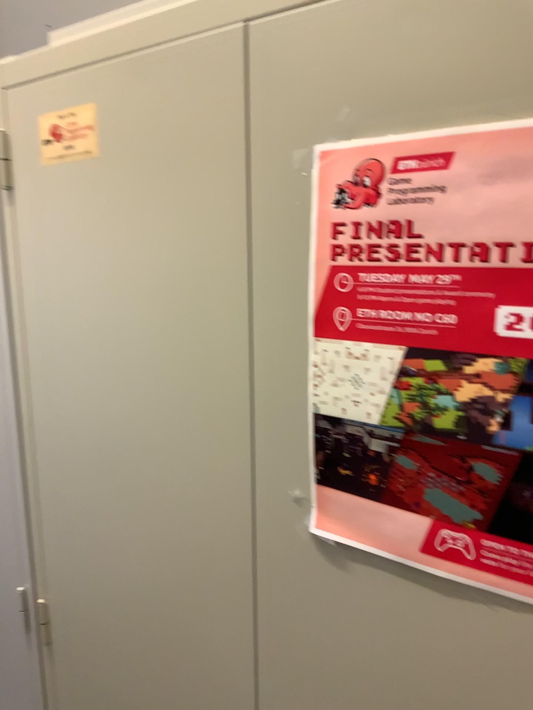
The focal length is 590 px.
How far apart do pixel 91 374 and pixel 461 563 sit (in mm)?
569

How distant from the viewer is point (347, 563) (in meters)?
0.65

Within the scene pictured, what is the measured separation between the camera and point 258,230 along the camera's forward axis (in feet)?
2.16

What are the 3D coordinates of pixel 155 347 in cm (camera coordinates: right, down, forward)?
(-15, 0, 79)

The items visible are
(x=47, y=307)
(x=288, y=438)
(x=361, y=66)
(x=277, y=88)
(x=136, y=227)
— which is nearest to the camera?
(x=361, y=66)

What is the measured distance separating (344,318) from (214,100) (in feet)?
0.96

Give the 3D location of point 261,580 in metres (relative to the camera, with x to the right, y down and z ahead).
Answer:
(-0.01, 0.29, 0.74)

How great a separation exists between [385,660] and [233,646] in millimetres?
233

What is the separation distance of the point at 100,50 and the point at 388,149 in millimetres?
447

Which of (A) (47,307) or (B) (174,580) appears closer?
(B) (174,580)

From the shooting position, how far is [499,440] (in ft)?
1.72

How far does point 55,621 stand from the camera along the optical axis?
1.05 m

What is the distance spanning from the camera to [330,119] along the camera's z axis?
0.58 m

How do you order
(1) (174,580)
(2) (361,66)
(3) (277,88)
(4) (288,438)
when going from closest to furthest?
(2) (361,66)
(3) (277,88)
(4) (288,438)
(1) (174,580)

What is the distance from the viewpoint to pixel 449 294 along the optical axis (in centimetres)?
53

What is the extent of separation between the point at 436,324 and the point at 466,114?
0.18m

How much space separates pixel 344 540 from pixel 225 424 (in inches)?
7.9

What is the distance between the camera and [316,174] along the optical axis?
604 millimetres

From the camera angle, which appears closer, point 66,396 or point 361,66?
point 361,66

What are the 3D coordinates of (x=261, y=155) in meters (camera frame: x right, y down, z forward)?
(0.00, -0.21, 0.64)

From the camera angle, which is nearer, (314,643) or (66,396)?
(314,643)

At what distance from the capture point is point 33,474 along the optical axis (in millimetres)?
1029

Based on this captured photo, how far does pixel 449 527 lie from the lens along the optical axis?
22.3 inches
